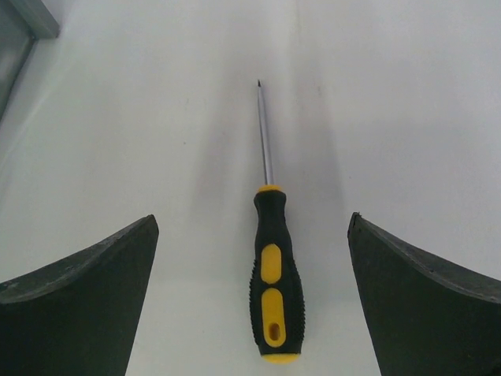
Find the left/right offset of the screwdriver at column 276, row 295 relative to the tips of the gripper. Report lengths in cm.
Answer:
right: 1.3 cm
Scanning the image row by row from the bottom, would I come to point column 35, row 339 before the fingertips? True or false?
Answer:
true
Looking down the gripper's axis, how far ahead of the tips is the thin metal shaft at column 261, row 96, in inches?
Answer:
around 5.6 in
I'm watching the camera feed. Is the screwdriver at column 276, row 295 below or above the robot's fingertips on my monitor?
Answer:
below
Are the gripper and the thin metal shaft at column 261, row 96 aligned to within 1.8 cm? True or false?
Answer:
false
